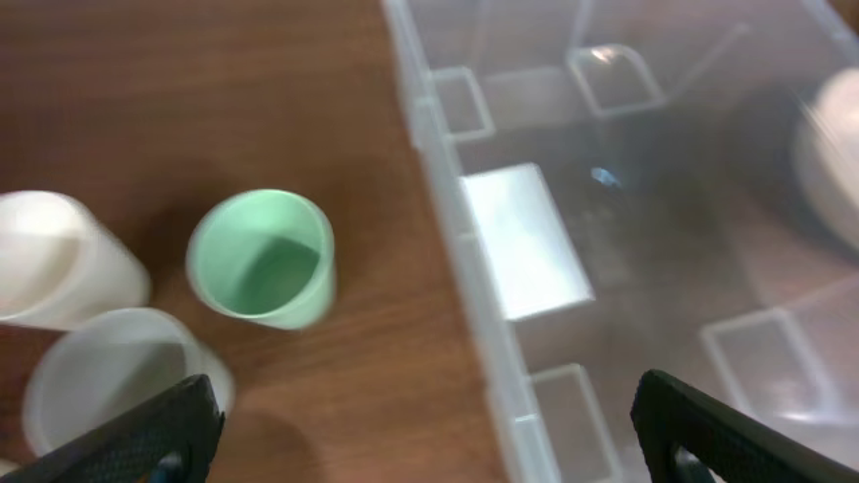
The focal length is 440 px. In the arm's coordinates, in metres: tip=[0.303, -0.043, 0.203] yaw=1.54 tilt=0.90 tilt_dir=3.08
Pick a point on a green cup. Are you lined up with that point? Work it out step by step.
Green cup: pixel (261, 250)
Going straight down, the gripper lands at: (416, 431)
Gap right in the picture ≈ -0.112 m
Gap up in the picture ≈ 0.116 m
Picture right, in the arm's axes = (cos(yaw), sin(yaw)) = (cos(1.54), sin(1.54)) = (0.031, 1.000)
Picture up, in the arm's axes = (-sin(yaw), cos(yaw)) = (-1.000, 0.031)
Move = gap right × picture right + gap up × picture up = -0.112 × (0.031, 1.000) + 0.116 × (-1.000, 0.031) = (-0.119, -0.108) m
Goal = tip + move = (0.303, -0.043) + (-0.119, -0.108) = (0.184, -0.151) m
Length of the move = √((-0.119)² + (-0.108)²) = 0.161 m
Lined up (within 0.02 m)? 0.161 ≥ 0.02, so no
